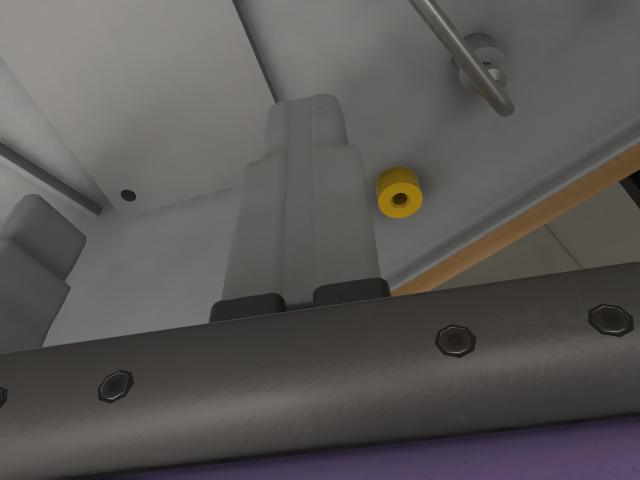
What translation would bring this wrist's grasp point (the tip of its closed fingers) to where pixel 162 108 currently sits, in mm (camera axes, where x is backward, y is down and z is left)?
(-79, -30, 68)

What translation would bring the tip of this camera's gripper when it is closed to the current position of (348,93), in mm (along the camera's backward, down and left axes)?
(-84, -38, -15)

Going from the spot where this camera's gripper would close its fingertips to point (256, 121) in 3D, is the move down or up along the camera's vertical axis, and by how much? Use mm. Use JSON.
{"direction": "up", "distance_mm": 25}

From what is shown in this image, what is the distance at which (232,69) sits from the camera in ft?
0.716

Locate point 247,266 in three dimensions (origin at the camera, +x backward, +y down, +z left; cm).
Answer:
(-9.3, 0.5, 1.3)

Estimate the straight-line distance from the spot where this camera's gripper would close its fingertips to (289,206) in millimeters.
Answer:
51

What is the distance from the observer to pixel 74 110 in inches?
9.04

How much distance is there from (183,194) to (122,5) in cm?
9.1

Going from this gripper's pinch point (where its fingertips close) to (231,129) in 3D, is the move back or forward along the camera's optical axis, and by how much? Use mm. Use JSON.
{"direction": "forward", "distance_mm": 86}

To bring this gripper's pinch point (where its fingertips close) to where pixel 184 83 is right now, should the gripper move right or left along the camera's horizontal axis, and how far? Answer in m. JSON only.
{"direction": "left", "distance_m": 0.056}

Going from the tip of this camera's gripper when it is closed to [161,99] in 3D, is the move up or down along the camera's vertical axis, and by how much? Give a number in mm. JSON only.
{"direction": "up", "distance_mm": 33}

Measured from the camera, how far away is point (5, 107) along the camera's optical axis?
0.237 m

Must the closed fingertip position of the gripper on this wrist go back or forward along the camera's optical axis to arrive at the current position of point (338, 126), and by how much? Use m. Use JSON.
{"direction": "back", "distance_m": 0.024}

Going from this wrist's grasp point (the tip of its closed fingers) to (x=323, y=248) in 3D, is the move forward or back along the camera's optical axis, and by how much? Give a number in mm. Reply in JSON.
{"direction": "back", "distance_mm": 59}

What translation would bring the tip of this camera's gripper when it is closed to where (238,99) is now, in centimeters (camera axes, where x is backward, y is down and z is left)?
(-7.6, -3.3, 3.3)

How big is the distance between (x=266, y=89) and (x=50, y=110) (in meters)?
0.097

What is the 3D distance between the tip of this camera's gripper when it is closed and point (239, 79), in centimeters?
8.7

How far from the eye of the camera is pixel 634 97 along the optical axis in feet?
0.780

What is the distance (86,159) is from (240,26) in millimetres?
101

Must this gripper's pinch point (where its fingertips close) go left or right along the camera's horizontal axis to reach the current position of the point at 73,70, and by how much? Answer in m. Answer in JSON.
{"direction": "left", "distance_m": 0.101}
